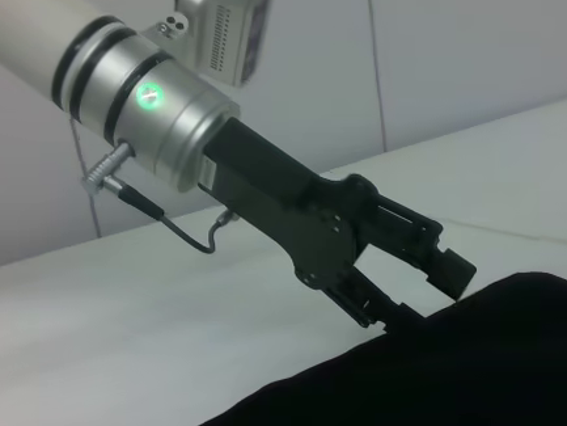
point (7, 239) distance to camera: 0.868 metres
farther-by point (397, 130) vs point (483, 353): 0.662 metres
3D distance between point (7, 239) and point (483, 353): 0.604 metres
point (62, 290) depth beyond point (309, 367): 0.224 metres
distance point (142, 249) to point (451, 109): 0.543 metres
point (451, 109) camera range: 1.125 metres
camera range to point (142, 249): 0.777 metres
